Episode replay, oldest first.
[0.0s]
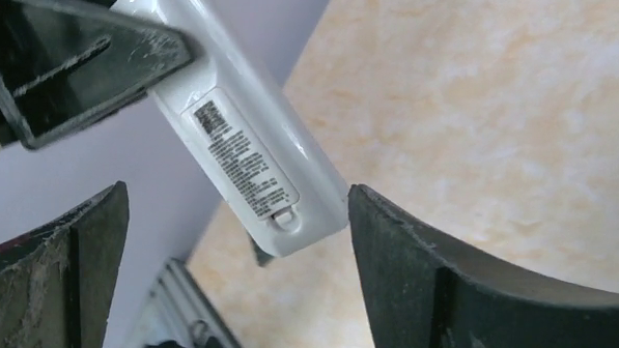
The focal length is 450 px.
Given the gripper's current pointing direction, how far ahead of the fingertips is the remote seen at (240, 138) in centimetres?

3.2

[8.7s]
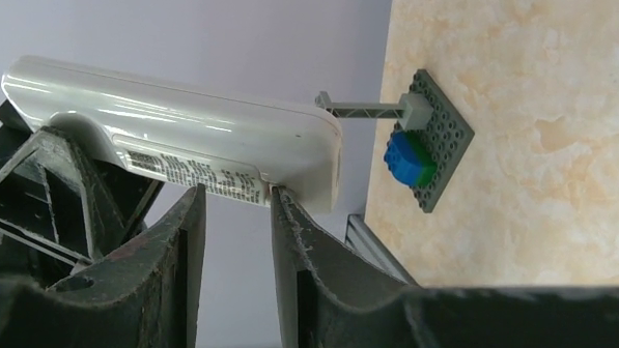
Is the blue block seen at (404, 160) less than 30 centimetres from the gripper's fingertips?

no

